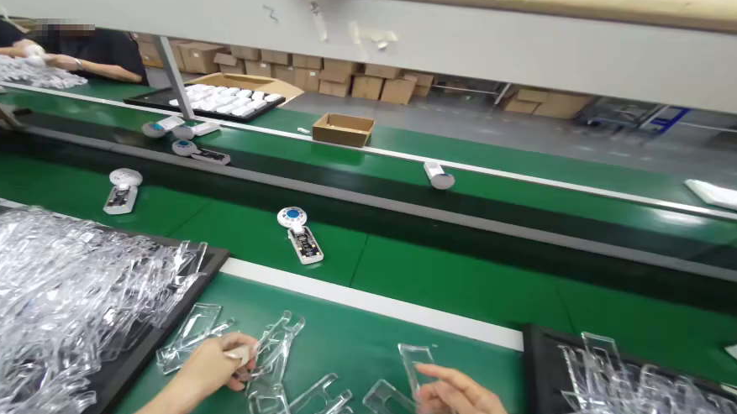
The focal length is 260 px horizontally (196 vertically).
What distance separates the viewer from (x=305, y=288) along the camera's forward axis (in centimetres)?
46.1

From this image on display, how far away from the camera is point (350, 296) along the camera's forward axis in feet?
1.546

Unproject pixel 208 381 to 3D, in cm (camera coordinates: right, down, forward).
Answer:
(-17.0, 24.7, 25.7)

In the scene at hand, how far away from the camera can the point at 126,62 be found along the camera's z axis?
108.9 centimetres

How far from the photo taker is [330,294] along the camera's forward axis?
46.2 centimetres

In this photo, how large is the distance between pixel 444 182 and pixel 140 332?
801 millimetres

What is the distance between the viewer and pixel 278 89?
1466 mm

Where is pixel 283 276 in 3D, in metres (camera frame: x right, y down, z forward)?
(-0.159, 0.173, 0.474)

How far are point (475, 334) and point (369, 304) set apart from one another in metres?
0.183

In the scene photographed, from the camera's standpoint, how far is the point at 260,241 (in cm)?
55.7

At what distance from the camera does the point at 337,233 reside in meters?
0.606

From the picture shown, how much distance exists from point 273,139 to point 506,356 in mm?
1055

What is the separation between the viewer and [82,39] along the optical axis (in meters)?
0.998

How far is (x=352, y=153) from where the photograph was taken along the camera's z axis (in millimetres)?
1035

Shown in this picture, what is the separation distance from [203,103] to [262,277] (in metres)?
1.095

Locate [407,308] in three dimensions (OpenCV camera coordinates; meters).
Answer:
(0.066, 0.241, 0.480)
